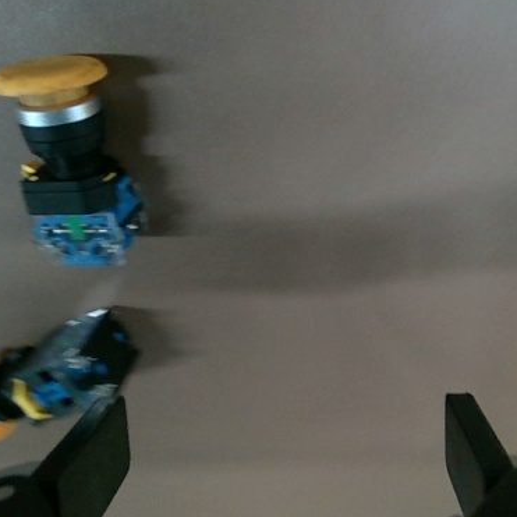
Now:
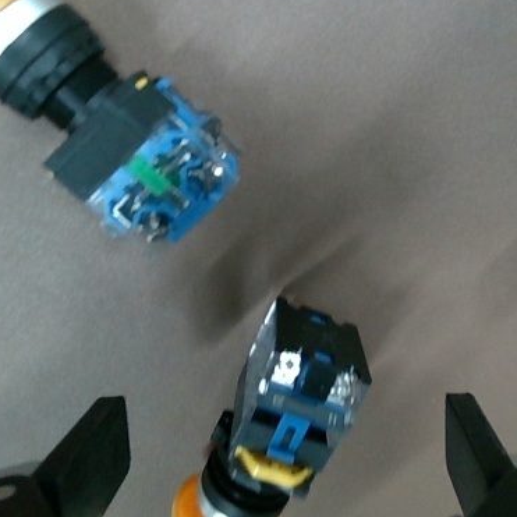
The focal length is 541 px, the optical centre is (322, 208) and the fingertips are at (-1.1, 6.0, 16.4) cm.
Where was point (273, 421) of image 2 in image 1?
[49, 380]
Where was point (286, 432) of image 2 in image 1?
[51, 390]
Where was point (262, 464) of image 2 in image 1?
[23, 397]
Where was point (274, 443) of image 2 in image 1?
[39, 390]
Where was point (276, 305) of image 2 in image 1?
[104, 313]
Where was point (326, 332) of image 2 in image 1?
[118, 349]
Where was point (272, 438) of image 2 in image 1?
[40, 387]
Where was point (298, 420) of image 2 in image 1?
[63, 390]
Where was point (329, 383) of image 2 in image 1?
[93, 385]
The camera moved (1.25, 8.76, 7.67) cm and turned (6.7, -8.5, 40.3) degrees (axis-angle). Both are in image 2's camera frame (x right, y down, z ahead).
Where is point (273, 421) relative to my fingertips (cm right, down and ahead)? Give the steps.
Same point in image 1: (49, 380)
Lens distortion: small
Corrected for the turn = (49, 380) rotated by (-6.7, 8.5, -40.3) degrees = (320, 553)
Parallax in y = 553 - 421 = 132 px
Pixels from centre = 553 - 208 = 345 px
Depth = (focal length * move down - pixels from centre * move ahead) / parallax = (541 * 8.76 - 345 * 7.67) / 132 = (4739.16 - 2646.15) / 132 = 2093.01 / 132 = 15.9 cm
Right of the camera = (x - centre x) * depth / focal length = (273 - 322) * 15.9 / 541 = -1.4 cm
Down from the camera = (y - centre y) * depth / focal length = (421 - 208) * 15.9 / 541 = 6.3 cm
From the fingertips = (right, down, depth) - fingertips = (-1.4, 6.3, 15.9) - (-1.1, 6.0, 16.4) = (-0.3, 0.3, -0.5) cm
Would closing now pinch that exact spot? yes
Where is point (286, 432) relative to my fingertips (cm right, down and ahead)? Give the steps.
Same point in image 1: (51, 390)
Lens distortion: small
Corrected for the turn = (51, 390) rotated by (-6.7, 8.5, -40.3) degrees = (328, 561)
Parallax in y = 561 - 432 = 129 px
Pixels from centre = 561 - 208 = 353 px
Depth = (focal length * move down - pixels from centre * move ahead) / parallax = (541 * 8.76 - 353 * 7.67) / 129 = (4739.16 - 2707.51) / 129 = 2031.65 / 129 = 15.7 cm
Right of the camera = (x - centre x) * depth / focal length = (286 - 322) * 15.7 / 541 = -1.0 cm
Down from the camera = (y - centre y) * depth / focal length = (432 - 208) * 15.7 / 541 = 6.5 cm
From the fingertips = (right, down, depth) - fingertips = (-1.0, 6.5, 15.7) - (-1.1, 6.0, 16.4) = (0.1, 0.5, -0.7) cm
Would closing now pinch that exact spot? yes
